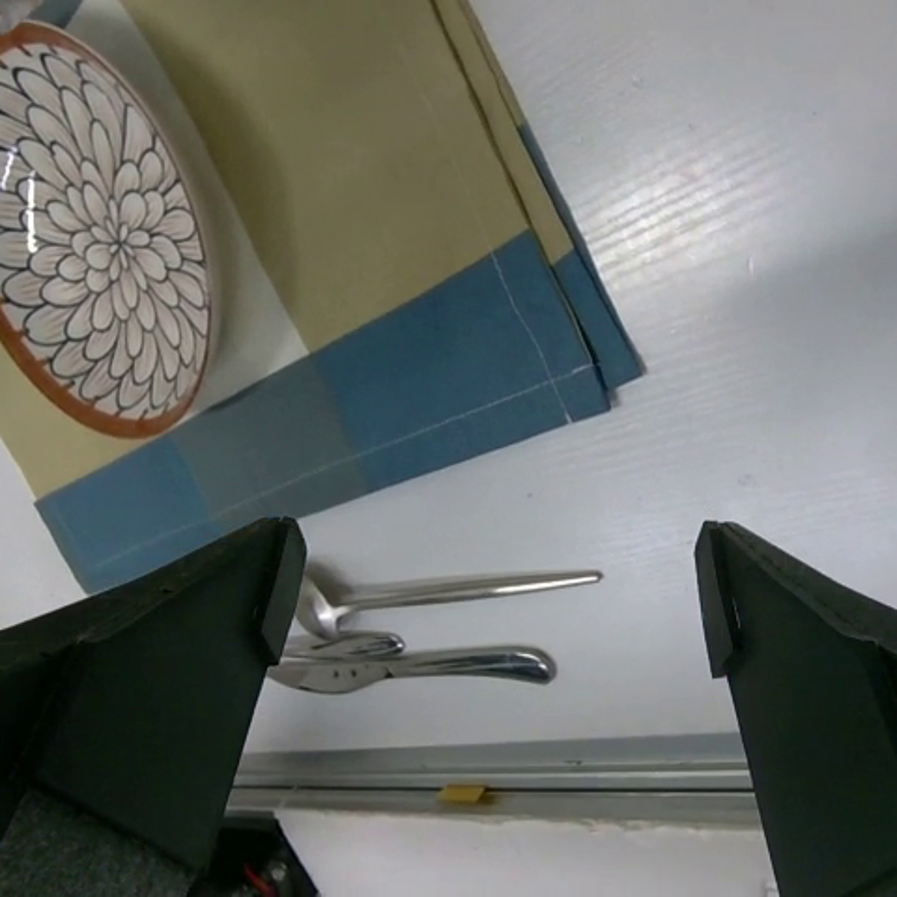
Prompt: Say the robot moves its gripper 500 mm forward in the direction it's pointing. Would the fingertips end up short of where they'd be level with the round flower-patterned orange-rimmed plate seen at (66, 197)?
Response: No

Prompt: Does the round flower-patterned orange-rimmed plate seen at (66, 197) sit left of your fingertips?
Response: Yes

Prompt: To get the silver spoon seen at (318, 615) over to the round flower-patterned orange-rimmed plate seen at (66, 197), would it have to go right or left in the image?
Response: Left

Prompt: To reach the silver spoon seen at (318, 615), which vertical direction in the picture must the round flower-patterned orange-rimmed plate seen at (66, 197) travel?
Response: Down

